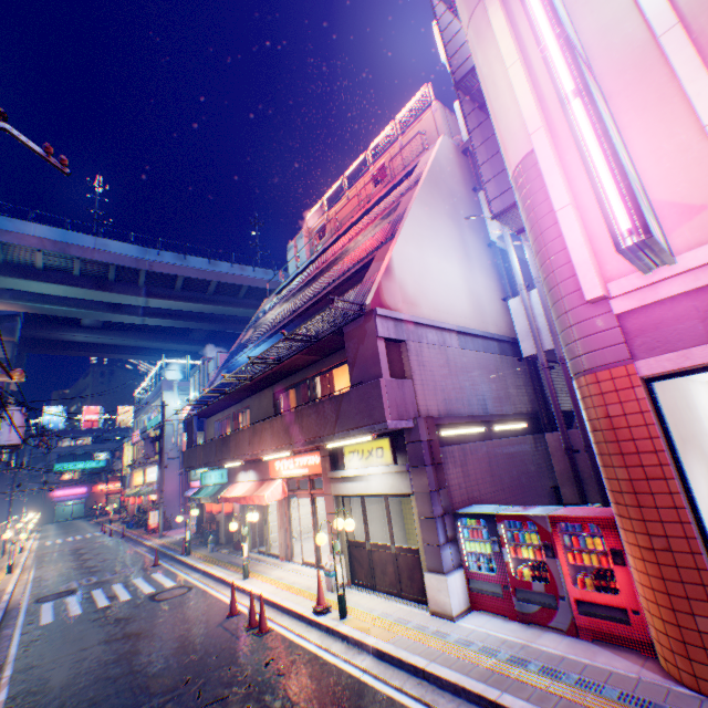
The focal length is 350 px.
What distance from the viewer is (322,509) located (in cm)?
2028

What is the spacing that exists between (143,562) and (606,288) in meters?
23.5

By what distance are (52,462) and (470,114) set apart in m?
82.9

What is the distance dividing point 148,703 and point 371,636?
4287 millimetres

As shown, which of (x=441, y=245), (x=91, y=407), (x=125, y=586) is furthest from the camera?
(x=91, y=407)

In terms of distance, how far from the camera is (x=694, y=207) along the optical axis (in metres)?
5.16

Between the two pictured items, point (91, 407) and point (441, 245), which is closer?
point (441, 245)

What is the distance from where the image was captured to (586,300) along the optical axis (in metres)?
5.86

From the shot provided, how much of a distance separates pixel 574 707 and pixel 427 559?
3.74 metres

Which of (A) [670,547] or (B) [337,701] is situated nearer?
(A) [670,547]

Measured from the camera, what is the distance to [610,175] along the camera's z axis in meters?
4.56

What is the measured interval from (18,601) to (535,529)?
66.0 ft

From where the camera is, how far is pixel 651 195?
5.56m

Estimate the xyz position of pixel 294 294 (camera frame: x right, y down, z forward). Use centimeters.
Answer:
(-355, -355, 2122)

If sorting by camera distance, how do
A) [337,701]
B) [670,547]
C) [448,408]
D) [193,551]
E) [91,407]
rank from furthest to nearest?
[91,407], [193,551], [448,408], [337,701], [670,547]

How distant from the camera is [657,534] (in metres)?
5.17

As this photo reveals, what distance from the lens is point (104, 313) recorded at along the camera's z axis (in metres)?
40.5

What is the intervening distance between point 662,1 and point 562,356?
7.69 metres

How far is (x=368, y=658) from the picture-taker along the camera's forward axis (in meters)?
7.00

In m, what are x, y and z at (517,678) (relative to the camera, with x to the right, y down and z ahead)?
(2.55, 5.08, 5.54)

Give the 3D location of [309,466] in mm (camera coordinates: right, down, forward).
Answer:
(-1604, 4019, 12672)

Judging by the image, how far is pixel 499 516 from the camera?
25.1 ft

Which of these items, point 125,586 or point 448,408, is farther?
point 125,586
